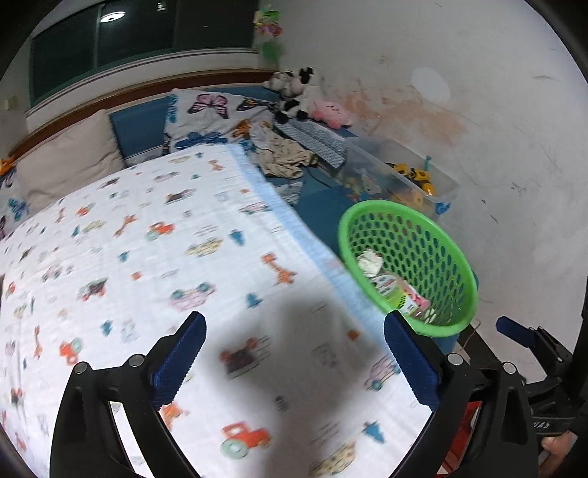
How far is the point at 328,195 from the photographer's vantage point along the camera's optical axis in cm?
93.5

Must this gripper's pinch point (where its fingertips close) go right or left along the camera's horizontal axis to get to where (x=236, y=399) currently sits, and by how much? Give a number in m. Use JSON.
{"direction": "left", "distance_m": 0.051}

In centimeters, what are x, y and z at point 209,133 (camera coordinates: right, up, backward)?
(-41.0, 57.0, -94.7)

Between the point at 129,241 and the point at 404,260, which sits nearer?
the point at 129,241

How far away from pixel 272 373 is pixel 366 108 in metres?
1.183

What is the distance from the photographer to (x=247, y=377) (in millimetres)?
185

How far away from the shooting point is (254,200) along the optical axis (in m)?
0.361

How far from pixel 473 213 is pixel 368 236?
649 mm

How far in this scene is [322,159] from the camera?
1.036 meters

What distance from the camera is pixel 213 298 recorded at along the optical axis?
0.773 ft

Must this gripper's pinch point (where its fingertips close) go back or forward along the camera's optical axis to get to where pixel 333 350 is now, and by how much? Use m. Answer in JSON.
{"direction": "forward", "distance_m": 0.084}

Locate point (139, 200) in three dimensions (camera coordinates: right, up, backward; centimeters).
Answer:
(-27.5, 8.9, -32.9)

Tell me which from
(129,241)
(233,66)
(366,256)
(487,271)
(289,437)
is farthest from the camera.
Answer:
(233,66)

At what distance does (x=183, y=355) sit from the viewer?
0.262 feet

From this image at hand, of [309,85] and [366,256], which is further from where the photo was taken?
[309,85]

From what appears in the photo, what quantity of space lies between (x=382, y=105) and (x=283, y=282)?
103.8 cm

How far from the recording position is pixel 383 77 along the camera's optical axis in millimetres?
774

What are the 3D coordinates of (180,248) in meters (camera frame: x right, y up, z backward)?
(-0.150, 0.002, -0.275)

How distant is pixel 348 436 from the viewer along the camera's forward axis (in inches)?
6.03

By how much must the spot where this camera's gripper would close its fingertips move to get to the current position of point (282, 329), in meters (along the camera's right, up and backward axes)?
(-0.012, -0.047, -0.094)

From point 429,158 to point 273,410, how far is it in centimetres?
95.5

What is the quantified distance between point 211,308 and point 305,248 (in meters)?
0.143

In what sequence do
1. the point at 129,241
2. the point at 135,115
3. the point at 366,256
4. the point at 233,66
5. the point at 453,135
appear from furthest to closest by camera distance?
the point at 233,66, the point at 135,115, the point at 453,135, the point at 366,256, the point at 129,241

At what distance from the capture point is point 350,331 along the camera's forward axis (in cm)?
23.1

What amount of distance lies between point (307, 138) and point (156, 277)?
104.7 centimetres

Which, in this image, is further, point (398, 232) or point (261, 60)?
point (261, 60)

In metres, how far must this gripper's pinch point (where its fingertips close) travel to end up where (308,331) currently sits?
0.109
